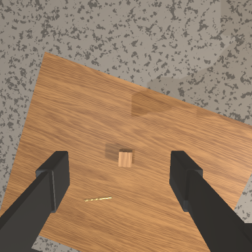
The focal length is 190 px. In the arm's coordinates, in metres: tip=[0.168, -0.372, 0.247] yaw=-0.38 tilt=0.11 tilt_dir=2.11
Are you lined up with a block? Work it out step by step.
Block: at (125, 158)
Going straight down, the gripper lands at: (130, 126)
Gap right in the picture ~ -0.008 m
Gap up in the picture ~ -0.055 m
Picture right, in the arm's axes = (cos(yaw), sin(yaw)) = (cos(-0.38), sin(-0.38)) = (0.929, -0.371)
Picture up, in the arm's axes = (-sin(yaw), cos(yaw)) = (0.371, 0.929)
Move = gap right * picture right + gap up * picture up = -0.008 * (0.929, -0.371) + (-0.055) * (0.371, 0.929) = (-0.028, -0.048) m
Target = tip + move = (0.168, -0.372) + (-0.028, -0.048) = (0.140, -0.420) m
Distance to move = sqrt((-0.028)**2 + (-0.048)**2) = 0.056 m
Lined up (within 0.02 m)? 0.056 >= 0.02, so no
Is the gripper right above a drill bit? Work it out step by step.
Drill bit: at (100, 199)
Going straight down, the gripper lands at: (130, 126)
Gap right in the picture ~ -0.059 m
Gap up in the picture ~ -0.145 m
Picture right, in the arm's axes = (cos(yaw), sin(yaw)) = (cos(-0.38), sin(-0.38)) = (0.929, -0.371)
Picture up, in the arm's axes = (-sin(yaw), cos(yaw)) = (0.371, 0.929)
Move = gap right * picture right + gap up * picture up = -0.059 * (0.929, -0.371) + (-0.145) * (0.371, 0.929) = (-0.109, -0.113) m
Target = tip + move = (0.168, -0.372) + (-0.109, -0.113) = (0.059, -0.485) m
Distance to move = sqrt((-0.109)**2 + (-0.113)**2) = 0.157 m
Lined up (within 0.02 m)? 0.157 >= 0.02, so no
